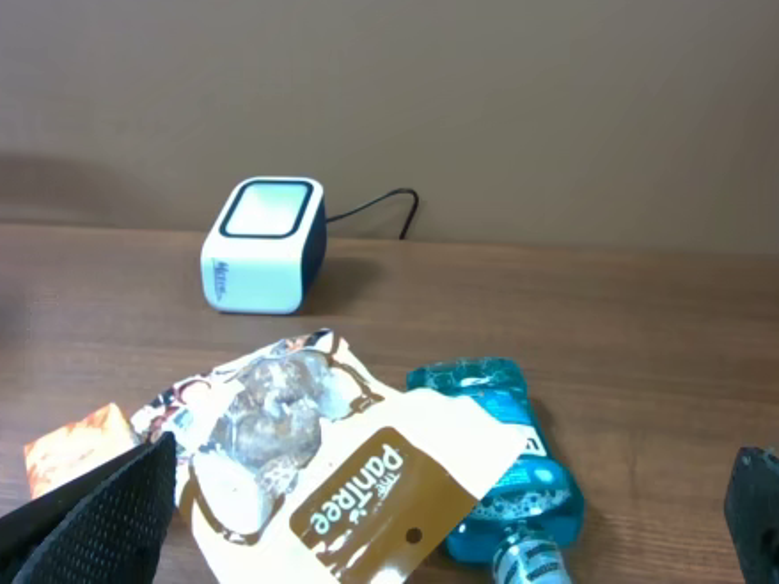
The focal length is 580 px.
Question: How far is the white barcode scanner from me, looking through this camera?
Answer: ~48.4 centimeters.

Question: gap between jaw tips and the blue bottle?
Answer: ~19.9 centimeters.

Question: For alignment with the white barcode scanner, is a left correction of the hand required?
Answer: Yes.

